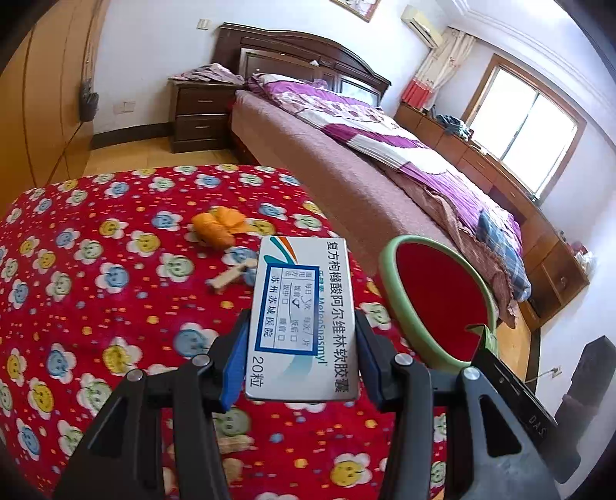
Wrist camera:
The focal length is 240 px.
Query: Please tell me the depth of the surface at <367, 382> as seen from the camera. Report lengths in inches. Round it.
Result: Approximately 3 inches.
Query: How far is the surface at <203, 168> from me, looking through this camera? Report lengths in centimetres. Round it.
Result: Approximately 35 centimetres.
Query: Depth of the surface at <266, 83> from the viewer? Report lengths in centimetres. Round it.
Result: Approximately 125 centimetres.
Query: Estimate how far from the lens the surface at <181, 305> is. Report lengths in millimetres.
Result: Approximately 194 millimetres.
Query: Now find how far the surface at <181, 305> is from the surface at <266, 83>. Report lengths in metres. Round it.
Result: Approximately 1.59 metres.
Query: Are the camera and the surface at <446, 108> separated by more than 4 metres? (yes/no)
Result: No.
